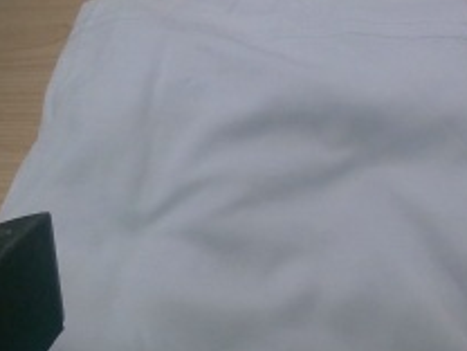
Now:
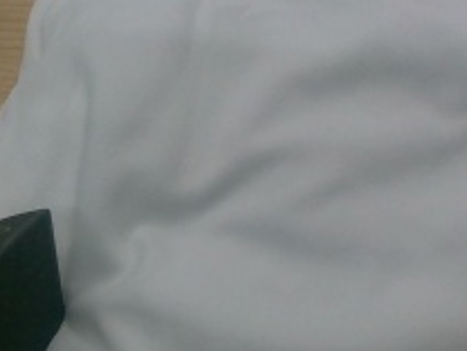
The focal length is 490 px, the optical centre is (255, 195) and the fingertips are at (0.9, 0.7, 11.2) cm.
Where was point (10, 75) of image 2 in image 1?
[32, 134]
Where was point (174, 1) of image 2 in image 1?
[142, 77]
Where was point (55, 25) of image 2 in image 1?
[62, 98]
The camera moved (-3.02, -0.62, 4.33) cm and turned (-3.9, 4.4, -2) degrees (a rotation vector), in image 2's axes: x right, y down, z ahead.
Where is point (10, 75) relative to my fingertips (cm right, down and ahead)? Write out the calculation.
Same point in image 1: (32, 134)
Lens distortion: small
Corrected for the turn = (32, 134) rotated by (3.9, -4.4, 2) degrees = (-15, 88)
Disparity in x = -15 - 10 = -25 px
Pixels from centre = -15 - 255 = -270 px
Depth = (focal length * move right - pixels from centre * move ahead) / disparity = (490 * (-3.02) - (-270) * 4.33) / (-25) = (-1479.8 - (-1169.1)) / (-25) = -310.7 / (-25) = 12.4 cm
Right of the camera = (x - centre x) * depth / focal length = (10 - 255) * 12.4 / 490 = -6.2 cm
Down from the camera = (y - centre y) * depth / focal length = (75 - 195) * 12.4 / 490 = -3.0 cm
From the fingertips = (right, down, depth) - fingertips = (-6.2, -3.0, 12.4) - (0.9, 0.7, 11.2) = (-7.1, -3.7, 1.2) cm
Is that point where the fingertips would close? no
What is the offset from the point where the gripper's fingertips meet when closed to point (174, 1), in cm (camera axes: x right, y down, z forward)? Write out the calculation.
Same point in image 1: (142, 77)
Lens distortion: small
Corrected for the turn = (142, 77) rotated by (3.9, -4.4, 2) degrees = (104, 33)
Disparity in x = 104 - 174 = -70 px
Pixels from centre = 104 - 255 = -151 px
Depth = (focal length * move right - pixels from centre * move ahead) / disparity = (490 * (-3.02) - (-151) * 4.33) / (-70) = (-1479.8 - (-653.83)) / (-70) = -825.97 / (-70) = 11.8 cm
Right of the camera = (x - centre x) * depth / focal length = (174 - 255) * 11.8 / 490 = -2.0 cm
Down from the camera = (y - centre y) * depth / focal length = (1 - 195) * 11.8 / 490 = -4.7 cm
From the fingertips = (right, down, depth) - fingertips = (-2.0, -4.7, 11.8) - (0.9, 0.7, 11.2) = (-2.9, -5.4, 0.6) cm
Is that point where the fingertips would close? no
